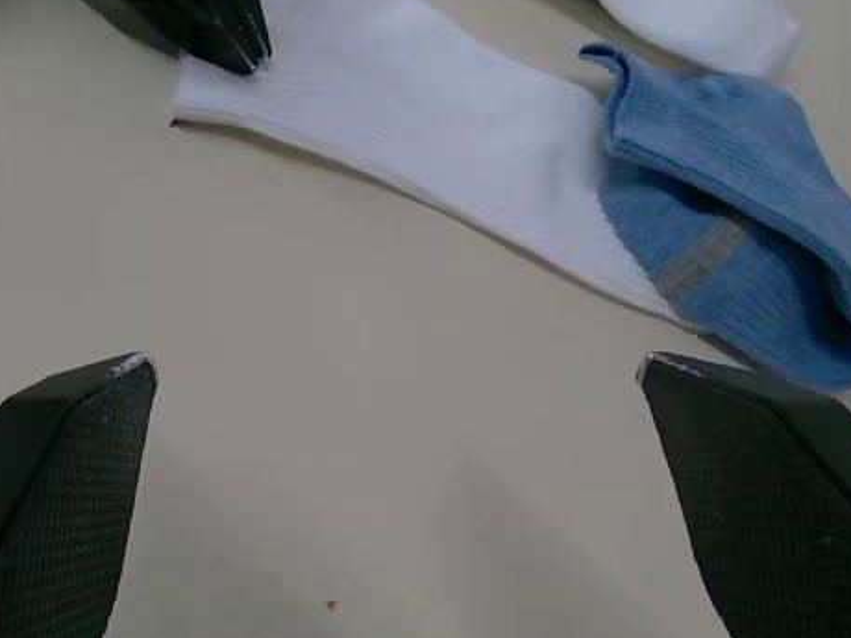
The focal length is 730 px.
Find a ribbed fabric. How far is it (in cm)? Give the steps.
Pixel: (722, 195)
Endpoints: (639, 60), (848, 387)
Size in pixels = √((848 - 639)² + (387 - 60)²) = 388 px
Physical size ≈ 11.7 cm
Depth = focal length × physical size / size in pixels = 730 × 11.7 / 388 = 22.0 cm
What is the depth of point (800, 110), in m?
0.25
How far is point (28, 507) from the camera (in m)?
0.06
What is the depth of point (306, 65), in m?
0.21
